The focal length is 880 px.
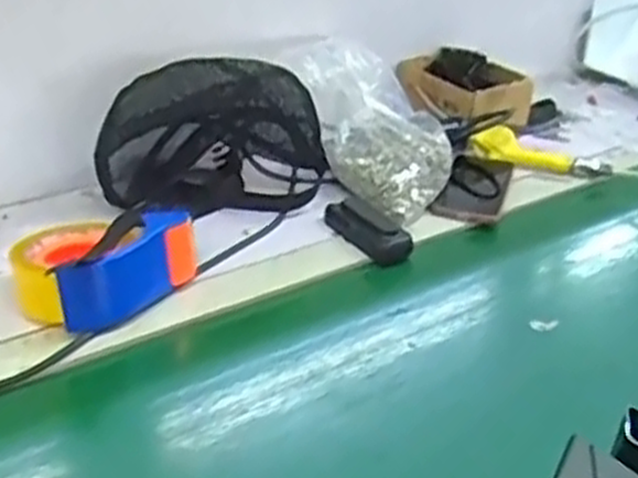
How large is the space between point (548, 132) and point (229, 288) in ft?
2.10

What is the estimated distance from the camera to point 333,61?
1.00 m

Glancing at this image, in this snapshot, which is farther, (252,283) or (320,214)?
(320,214)

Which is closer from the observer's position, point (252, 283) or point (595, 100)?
point (252, 283)

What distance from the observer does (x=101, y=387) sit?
0.76 m

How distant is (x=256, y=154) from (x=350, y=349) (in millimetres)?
342

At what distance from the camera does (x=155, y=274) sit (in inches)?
30.57

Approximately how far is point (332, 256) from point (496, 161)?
33.8cm

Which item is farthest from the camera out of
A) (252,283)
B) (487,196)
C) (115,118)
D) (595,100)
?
(595,100)

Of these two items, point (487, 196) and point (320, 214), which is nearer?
point (320, 214)

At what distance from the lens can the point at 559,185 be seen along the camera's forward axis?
1.13m

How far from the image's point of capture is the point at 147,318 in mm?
754

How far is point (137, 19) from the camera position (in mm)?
1105

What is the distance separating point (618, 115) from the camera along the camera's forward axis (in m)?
1.33

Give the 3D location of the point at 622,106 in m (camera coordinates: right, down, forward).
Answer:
(0.475, -0.208, 1.365)

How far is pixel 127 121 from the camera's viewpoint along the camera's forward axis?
0.92 m

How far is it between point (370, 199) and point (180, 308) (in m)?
0.29

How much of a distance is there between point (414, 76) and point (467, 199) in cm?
21.3

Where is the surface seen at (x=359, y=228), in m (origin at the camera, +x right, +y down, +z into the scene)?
(0.043, -0.011, 0.914)

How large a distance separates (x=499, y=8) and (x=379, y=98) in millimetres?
456

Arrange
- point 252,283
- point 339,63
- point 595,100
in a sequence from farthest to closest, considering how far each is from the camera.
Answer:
point 595,100 → point 339,63 → point 252,283

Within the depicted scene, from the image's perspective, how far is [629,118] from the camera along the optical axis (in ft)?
4.32

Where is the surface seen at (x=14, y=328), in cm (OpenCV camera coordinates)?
(-25.8, 7.6, 75.2)
